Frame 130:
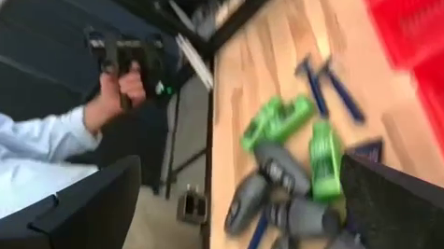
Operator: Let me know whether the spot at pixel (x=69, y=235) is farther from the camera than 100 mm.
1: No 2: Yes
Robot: 1: No
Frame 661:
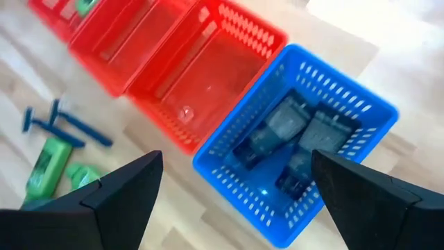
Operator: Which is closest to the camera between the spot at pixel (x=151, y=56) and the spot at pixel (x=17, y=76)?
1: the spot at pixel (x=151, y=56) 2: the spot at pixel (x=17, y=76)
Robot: 1: the spot at pixel (x=151, y=56)
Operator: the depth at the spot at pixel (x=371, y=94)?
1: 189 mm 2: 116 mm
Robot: 1: 189 mm
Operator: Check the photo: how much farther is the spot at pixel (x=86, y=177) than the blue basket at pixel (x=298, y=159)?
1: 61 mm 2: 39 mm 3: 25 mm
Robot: 1: 61 mm
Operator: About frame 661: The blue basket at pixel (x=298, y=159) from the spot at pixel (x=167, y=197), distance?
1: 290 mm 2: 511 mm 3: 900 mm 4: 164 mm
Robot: 4: 164 mm
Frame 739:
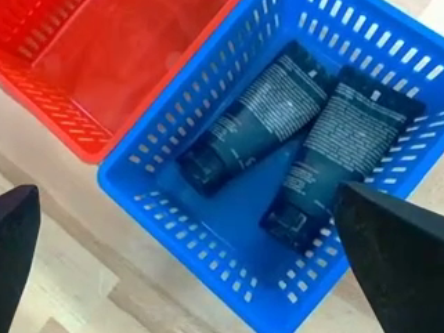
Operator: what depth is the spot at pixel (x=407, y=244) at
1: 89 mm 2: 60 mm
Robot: 1: 89 mm
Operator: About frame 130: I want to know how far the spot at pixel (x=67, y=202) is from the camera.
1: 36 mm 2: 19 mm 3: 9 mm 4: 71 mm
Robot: 4: 71 mm
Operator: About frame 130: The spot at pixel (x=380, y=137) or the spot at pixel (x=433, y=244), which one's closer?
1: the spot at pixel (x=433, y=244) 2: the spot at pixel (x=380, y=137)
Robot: 1: the spot at pixel (x=433, y=244)
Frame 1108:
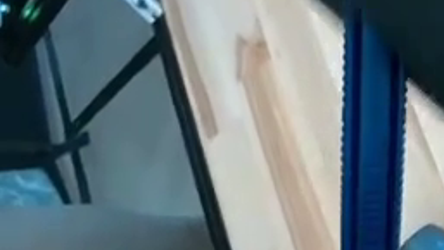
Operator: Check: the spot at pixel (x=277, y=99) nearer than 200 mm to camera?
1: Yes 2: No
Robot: 2: No
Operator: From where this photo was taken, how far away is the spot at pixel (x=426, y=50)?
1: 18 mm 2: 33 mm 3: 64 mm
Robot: 3: 64 mm
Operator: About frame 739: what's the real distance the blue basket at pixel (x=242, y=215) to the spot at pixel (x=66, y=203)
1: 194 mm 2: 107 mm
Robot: 2: 107 mm
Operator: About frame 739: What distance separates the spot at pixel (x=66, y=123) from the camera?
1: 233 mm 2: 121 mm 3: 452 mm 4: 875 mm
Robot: 1: 233 mm
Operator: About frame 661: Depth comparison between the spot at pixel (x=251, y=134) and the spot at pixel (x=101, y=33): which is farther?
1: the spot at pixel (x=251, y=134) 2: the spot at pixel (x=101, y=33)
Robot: 2: the spot at pixel (x=101, y=33)
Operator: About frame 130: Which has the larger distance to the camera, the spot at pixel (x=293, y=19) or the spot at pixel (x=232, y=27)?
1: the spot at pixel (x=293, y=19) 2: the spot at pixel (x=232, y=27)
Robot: 2: the spot at pixel (x=232, y=27)
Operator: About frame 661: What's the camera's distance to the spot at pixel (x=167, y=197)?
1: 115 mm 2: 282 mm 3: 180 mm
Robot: 2: 282 mm
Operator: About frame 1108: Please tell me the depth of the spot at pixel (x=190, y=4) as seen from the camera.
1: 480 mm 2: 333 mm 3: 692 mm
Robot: 1: 480 mm
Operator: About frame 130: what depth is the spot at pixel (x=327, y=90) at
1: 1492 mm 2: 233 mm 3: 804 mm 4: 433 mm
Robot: 4: 433 mm
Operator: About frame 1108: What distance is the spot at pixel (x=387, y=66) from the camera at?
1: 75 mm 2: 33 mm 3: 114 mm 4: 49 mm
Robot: 1: 75 mm
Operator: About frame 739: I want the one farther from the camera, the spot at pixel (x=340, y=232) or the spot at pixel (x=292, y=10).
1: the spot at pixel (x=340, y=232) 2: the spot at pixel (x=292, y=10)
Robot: 2: the spot at pixel (x=292, y=10)
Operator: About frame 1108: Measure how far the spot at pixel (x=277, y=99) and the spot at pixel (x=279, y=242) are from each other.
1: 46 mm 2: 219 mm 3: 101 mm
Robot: 3: 101 mm
